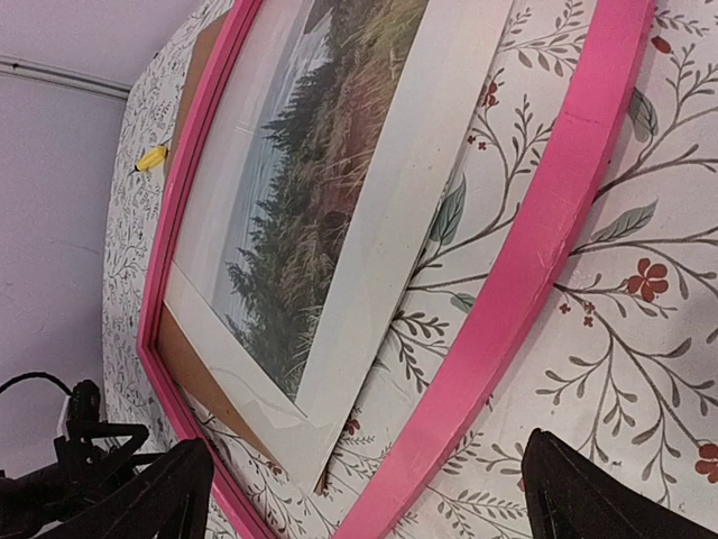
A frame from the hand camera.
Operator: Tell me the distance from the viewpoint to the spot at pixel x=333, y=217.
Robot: 20.9 cm.
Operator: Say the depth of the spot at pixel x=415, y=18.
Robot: 18.0 cm.
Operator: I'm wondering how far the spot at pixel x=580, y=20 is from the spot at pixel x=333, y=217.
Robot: 16.2 cm.
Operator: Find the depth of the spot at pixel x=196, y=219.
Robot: 32.7 cm.
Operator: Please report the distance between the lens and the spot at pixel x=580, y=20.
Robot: 12.5 cm.
